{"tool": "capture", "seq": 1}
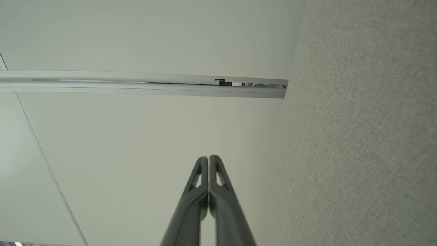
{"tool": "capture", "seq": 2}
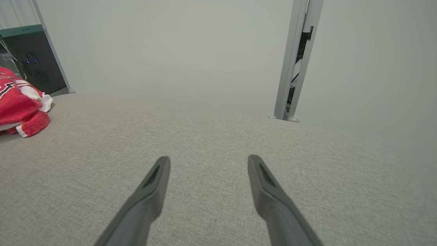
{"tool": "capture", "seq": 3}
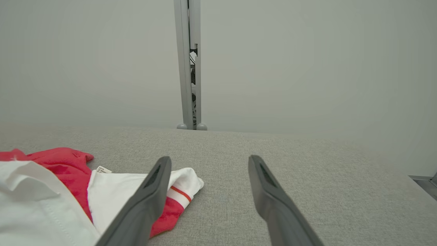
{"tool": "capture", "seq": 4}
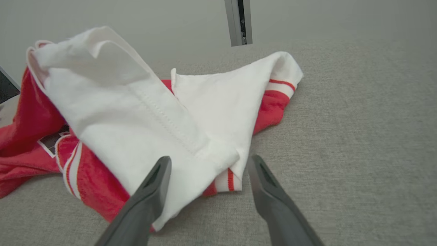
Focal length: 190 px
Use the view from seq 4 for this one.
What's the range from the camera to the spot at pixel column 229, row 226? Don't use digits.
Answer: Eleven centimetres.
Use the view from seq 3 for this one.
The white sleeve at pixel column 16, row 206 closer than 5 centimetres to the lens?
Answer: No.
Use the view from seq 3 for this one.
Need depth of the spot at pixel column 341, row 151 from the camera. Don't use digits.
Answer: Thirty-seven centimetres.
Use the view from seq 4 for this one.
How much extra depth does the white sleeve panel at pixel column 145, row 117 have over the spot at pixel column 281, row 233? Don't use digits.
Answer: Six centimetres.
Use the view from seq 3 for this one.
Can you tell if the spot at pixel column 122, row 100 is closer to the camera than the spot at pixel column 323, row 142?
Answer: No.
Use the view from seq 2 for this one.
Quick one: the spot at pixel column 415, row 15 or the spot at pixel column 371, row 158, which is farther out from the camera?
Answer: The spot at pixel column 415, row 15.
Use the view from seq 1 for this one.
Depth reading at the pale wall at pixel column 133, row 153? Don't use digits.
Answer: Seventy-four centimetres.
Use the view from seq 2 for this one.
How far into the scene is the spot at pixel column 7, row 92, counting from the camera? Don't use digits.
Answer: Thirty centimetres.
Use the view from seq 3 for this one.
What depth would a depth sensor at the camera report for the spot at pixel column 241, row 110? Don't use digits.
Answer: Sixty-nine centimetres.
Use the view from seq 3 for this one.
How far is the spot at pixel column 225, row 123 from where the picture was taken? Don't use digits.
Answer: Seventy-one centimetres.
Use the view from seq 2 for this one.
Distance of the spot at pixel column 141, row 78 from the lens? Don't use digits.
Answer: Seventy-six centimetres.
